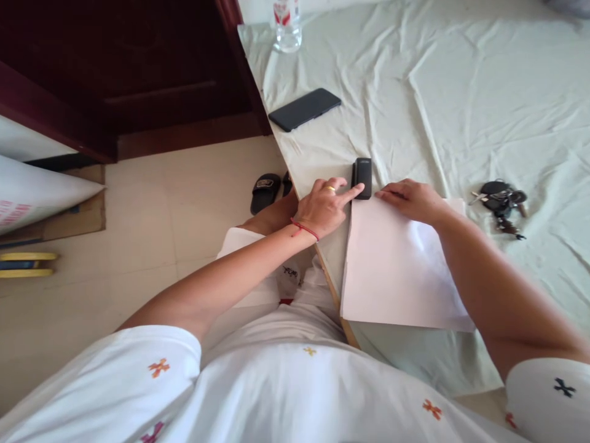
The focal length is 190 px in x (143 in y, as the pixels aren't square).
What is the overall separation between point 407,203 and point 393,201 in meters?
0.026

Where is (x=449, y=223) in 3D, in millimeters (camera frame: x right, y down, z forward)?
(230, 4, 282)

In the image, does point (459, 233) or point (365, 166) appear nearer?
point (459, 233)

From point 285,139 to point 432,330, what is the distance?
55.9 cm

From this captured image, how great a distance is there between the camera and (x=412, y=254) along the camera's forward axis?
34.7 centimetres

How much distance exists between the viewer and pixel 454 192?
0.383 m

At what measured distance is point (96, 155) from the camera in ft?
3.537

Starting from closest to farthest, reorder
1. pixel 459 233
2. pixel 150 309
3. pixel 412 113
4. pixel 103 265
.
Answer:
pixel 150 309 < pixel 459 233 < pixel 412 113 < pixel 103 265

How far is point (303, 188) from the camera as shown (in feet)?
1.313

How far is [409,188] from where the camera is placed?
0.313 meters

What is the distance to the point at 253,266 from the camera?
0.266m

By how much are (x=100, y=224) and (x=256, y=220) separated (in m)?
1.038

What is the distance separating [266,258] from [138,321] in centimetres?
16.2

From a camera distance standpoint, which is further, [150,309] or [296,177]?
[296,177]

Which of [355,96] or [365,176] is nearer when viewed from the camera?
[365,176]

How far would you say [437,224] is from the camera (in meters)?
0.296

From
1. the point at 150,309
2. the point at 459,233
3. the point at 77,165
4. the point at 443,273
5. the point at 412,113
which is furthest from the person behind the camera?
the point at 77,165

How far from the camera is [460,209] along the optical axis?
35.1 centimetres

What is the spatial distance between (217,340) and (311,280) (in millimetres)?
252

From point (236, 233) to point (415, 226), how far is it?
0.397 meters

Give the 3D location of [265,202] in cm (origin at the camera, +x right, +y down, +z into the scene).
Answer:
(-13.7, -11.8, 90.0)

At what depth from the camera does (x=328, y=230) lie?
0.313m

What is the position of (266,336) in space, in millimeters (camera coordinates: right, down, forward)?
(-51, 269, 339)
